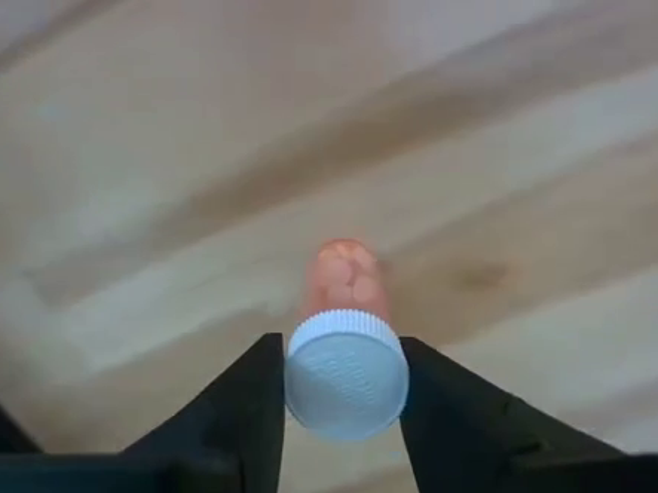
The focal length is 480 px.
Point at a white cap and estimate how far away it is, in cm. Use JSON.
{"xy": [346, 371], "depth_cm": 9.1}
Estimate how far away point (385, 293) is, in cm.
16.1
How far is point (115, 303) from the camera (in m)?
0.167
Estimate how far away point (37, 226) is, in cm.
15.7
